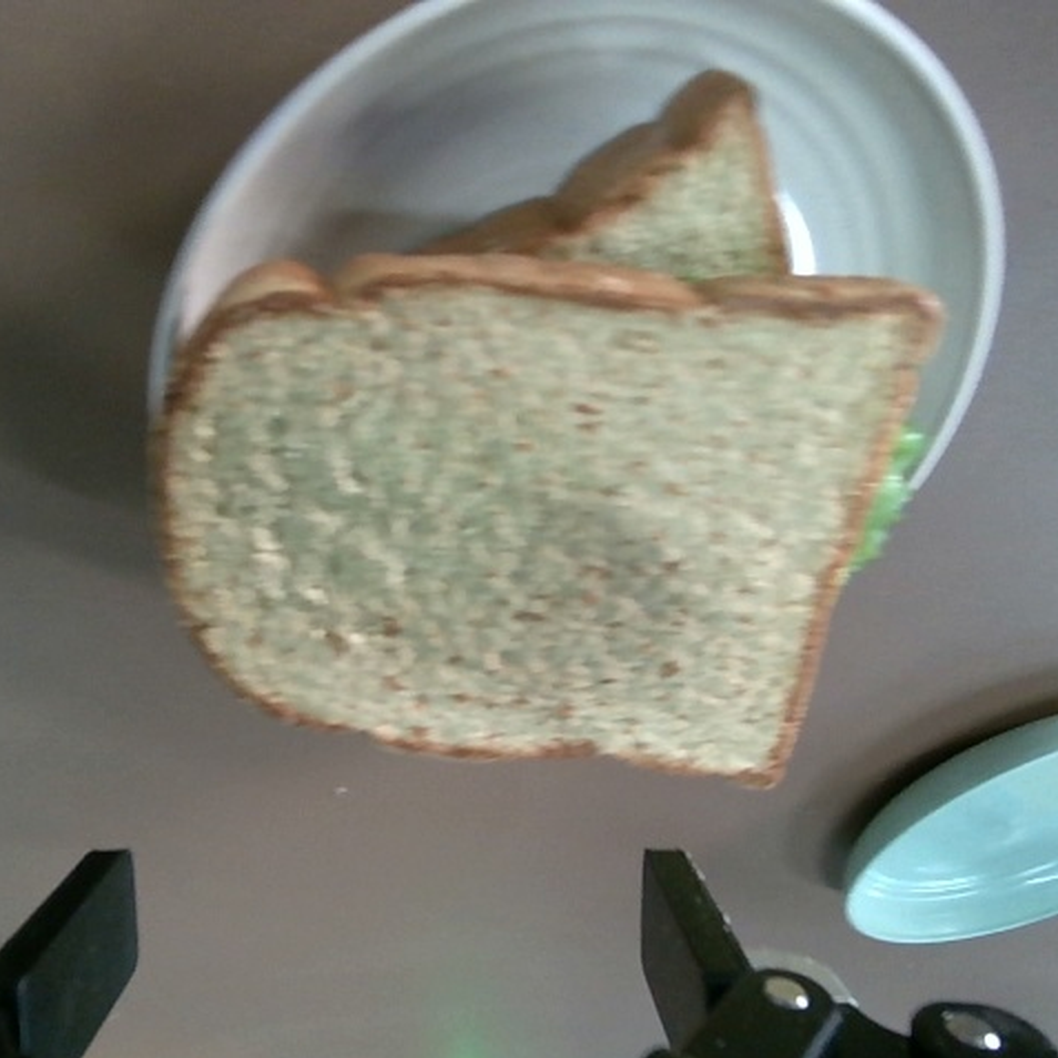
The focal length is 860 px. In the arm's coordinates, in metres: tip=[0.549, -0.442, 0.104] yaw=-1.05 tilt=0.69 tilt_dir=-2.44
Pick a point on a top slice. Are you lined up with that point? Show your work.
Top slice: at (540, 526)
Going straight down, the gripper lands at: (349, 502)
Gap right in the image ≈ 0.032 m
Gap up in the image ≈ 0.058 m (as if seen from straight overhead; perspective puts the point's pixel below the landing spot)
Image right, in the arm's axes = (cos(yaw), sin(yaw)) = (cos(-1.05), sin(-1.05)) = (0.498, -0.867)
Image up, in the arm's axes = (-sin(yaw), cos(yaw)) = (0.867, 0.498)
Move = gap right × image right + gap up × image up = 0.032 × (0.498, -0.867) + 0.058 × (0.867, 0.498) = (0.066, 0.001) m
Target = tip + move = (0.549, -0.442) + (0.066, 0.001) = (0.615, -0.441) m
Length of the move = √(0.066² + 0.001²) = 0.066 m
Lined up (within 0.02 m)? 0.066 ≥ 0.02, so no
